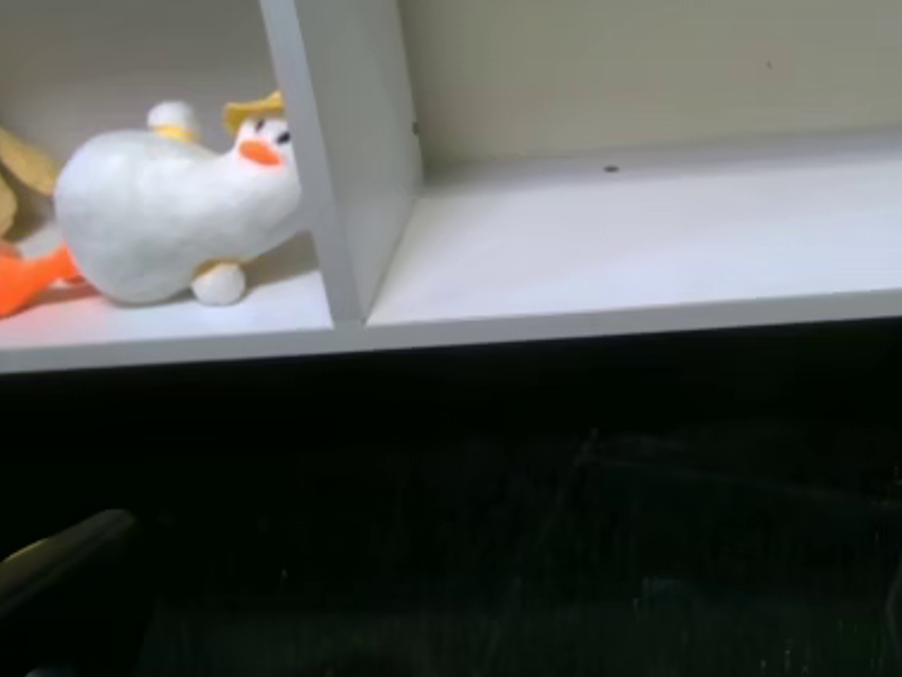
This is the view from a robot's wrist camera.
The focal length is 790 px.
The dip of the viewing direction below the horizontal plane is 32°.
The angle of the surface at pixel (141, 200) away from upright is 28°.
